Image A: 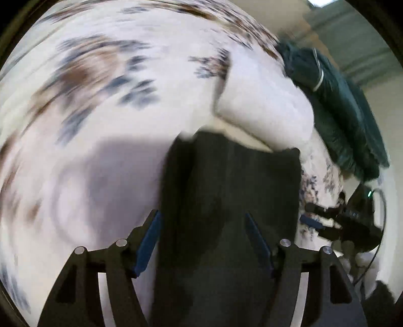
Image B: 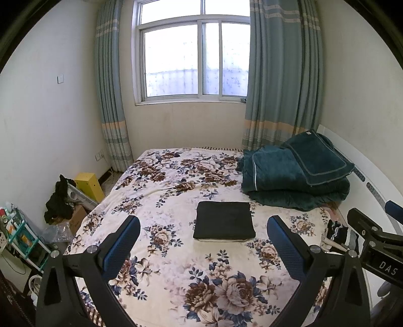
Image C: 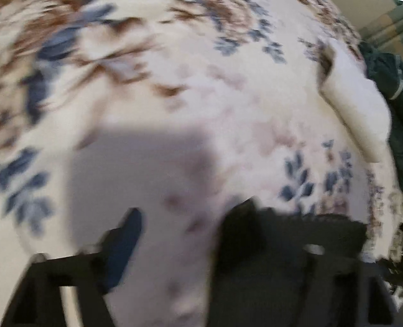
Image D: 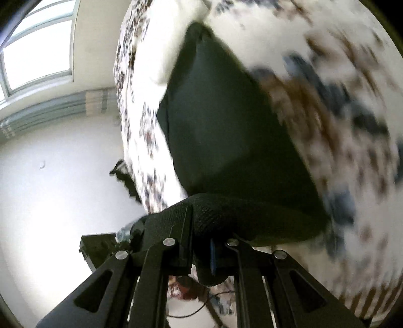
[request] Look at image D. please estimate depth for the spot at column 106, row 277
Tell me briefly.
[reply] 5 cm from the camera.
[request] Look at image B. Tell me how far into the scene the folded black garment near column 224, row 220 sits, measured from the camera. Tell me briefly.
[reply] 63 cm.
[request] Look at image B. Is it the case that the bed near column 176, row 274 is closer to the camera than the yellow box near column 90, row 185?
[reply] yes
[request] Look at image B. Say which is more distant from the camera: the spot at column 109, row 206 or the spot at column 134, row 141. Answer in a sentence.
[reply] That would be the spot at column 134, row 141.
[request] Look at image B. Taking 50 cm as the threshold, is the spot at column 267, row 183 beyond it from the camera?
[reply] yes
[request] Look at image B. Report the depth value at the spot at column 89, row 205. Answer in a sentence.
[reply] I'd say 107 cm.
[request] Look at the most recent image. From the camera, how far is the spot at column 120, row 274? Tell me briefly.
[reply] Depth: 5 cm.
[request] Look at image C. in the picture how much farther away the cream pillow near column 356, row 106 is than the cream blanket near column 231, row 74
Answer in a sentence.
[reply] The gap is 8 cm.
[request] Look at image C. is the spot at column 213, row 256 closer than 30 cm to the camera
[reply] yes
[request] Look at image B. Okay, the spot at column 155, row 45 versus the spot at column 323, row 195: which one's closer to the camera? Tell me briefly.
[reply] Looks like the spot at column 323, row 195.
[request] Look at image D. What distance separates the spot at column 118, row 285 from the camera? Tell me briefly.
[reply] Looks like 4 cm.
